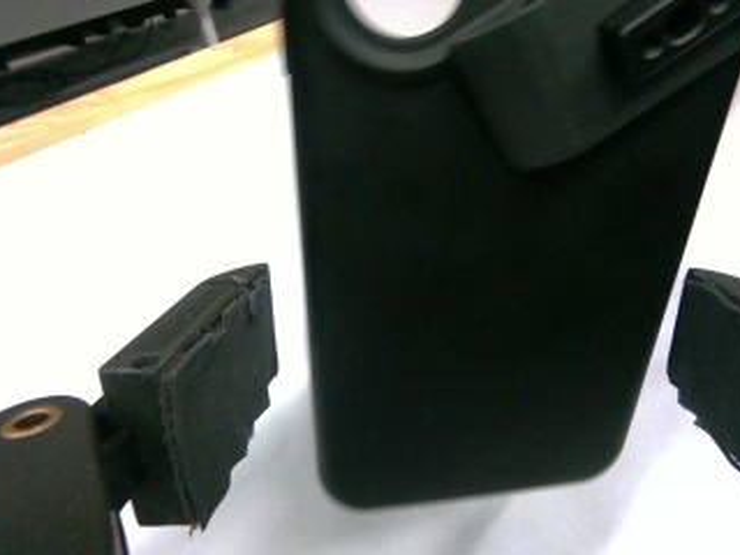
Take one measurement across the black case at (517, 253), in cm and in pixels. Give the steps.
True size ≈ 6.5 cm
Edges: (306, 253), (681, 253)
Apparent size = 681 - 306 = 375 px
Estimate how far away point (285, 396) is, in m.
0.210
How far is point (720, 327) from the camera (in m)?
0.083
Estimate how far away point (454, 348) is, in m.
0.098
